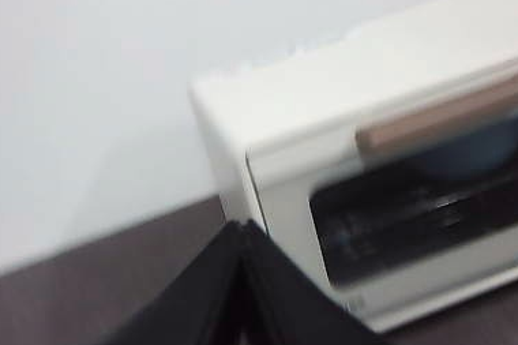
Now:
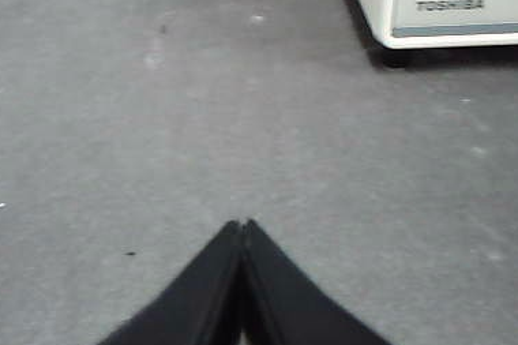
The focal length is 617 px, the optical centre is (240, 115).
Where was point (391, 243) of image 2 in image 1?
out of view
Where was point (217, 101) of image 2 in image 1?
out of view
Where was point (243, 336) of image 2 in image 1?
on the gripper
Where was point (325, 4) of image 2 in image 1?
hidden
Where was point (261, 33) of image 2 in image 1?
out of view
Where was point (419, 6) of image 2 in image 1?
hidden
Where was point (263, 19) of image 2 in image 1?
hidden
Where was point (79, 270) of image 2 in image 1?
out of view
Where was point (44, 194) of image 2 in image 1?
out of view
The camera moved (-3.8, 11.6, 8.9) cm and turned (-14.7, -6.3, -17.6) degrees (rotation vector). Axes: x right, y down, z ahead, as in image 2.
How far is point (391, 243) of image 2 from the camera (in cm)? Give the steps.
In image 1: out of view, so can't triangulate
Estimated depth ≈ 28.7 cm
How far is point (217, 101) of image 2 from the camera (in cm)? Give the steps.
In image 1: out of view, so can't triangulate
Estimated depth ≈ 39.1 cm
